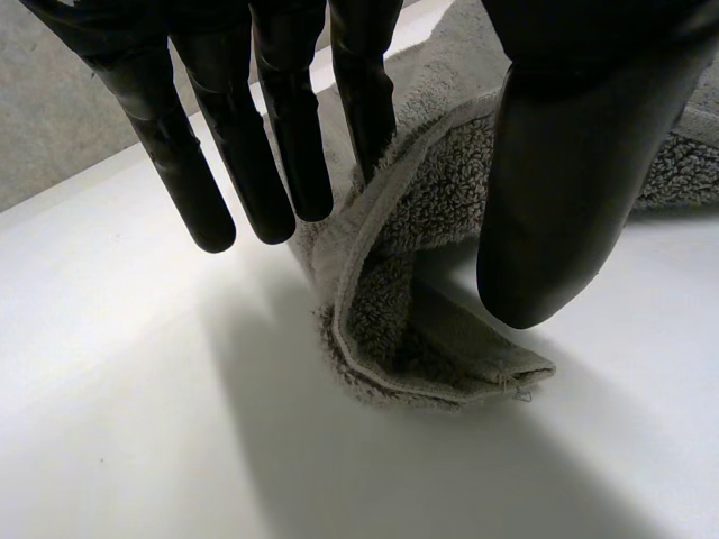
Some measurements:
I'm checking: the surface at (117, 149) further than 1.3 m from the camera?
=> No.
The surface at (325, 42) from the surface at (49, 110), distance? Use metres. Leave out the unit.
=> 0.405
How far away from the viewer does the surface at (325, 42) sit? Use metres. Leave out the unit.
=> 0.698
Work out how far the surface at (49, 110) is from the camera's viewpoint. Use metres. Leave out the unit.
=> 0.583
How far away from the viewer does the surface at (25, 94) sit? Use metres. Leave out the unit.
=> 0.566
How far is the surface at (80, 104) from me, looking through this camera? Use metres. Leave out the unit.
=> 0.595
Report the point-to-point distance between the surface at (49, 143) and the surface at (117, 149). Use metres. Leave out the unit.
=> 0.081
